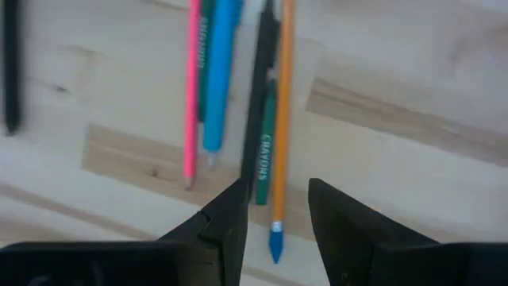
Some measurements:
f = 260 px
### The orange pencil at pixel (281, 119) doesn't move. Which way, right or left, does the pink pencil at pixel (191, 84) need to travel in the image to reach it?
Right.

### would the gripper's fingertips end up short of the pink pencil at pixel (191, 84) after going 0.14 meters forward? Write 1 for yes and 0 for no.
0

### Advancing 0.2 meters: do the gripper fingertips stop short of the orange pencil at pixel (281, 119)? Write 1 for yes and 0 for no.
0

